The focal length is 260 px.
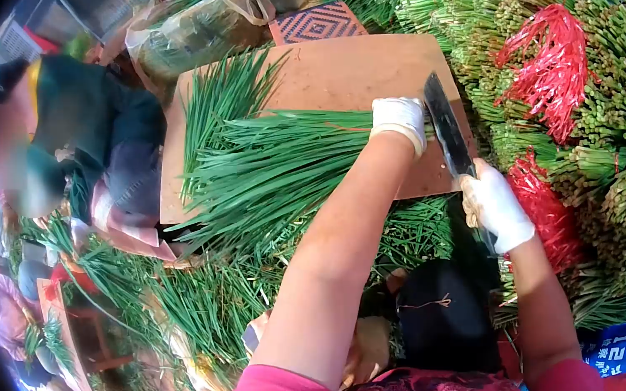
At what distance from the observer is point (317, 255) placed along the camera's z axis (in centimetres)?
22.4

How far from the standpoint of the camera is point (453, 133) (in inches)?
12.60

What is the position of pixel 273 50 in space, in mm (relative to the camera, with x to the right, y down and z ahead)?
(-104, -337, 530)

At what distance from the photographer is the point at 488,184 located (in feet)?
0.843

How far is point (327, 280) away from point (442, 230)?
0.522 metres

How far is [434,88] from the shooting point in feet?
1.109

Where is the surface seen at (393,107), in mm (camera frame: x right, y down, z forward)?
(118, -132, 353)

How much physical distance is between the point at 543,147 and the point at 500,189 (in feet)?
0.821

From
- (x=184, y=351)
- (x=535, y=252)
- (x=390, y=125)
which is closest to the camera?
(x=535, y=252)

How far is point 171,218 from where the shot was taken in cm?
47.2

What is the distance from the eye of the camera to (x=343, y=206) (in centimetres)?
25.8

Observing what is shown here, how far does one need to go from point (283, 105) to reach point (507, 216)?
44.0 centimetres

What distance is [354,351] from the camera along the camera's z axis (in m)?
0.416

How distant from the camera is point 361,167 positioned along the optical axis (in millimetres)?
286

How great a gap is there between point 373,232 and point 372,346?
1.080 ft

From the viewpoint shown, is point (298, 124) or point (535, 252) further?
point (298, 124)

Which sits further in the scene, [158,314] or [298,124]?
[158,314]

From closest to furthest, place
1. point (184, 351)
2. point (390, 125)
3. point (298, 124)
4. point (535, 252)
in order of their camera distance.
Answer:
point (535, 252) → point (390, 125) → point (298, 124) → point (184, 351)

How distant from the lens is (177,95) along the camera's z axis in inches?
21.64

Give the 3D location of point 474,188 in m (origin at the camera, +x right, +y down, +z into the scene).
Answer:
(0.195, -0.007, 0.266)

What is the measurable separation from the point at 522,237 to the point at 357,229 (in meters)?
0.194

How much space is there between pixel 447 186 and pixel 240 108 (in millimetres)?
434
